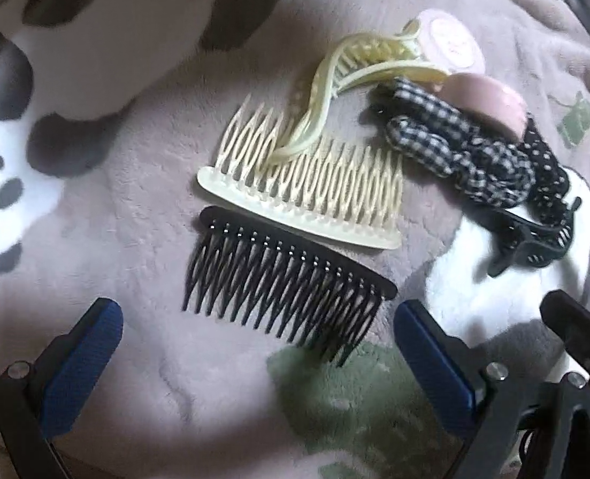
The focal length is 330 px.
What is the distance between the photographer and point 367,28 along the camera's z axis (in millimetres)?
152

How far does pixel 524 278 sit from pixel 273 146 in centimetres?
16.9

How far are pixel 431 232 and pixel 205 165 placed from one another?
0.113m

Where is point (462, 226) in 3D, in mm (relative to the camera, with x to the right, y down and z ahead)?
(89, -5, 159)

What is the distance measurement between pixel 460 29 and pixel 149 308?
0.233 meters

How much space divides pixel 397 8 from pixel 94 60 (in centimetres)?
17.6

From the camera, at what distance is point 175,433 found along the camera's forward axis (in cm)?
12.1

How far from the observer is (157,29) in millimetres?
136

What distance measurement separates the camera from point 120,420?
0.395 ft

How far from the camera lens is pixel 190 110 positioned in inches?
5.49

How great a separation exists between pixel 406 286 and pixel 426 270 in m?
0.014

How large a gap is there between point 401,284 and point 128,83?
16.6 cm

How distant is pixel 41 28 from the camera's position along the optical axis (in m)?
0.124

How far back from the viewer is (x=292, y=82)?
0.145m

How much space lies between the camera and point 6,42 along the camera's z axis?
119 mm

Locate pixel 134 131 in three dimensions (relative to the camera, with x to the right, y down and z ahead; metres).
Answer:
(-0.075, -0.050, 0.136)

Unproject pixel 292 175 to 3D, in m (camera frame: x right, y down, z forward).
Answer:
(-0.001, -0.028, 0.142)

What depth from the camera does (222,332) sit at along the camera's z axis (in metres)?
0.134
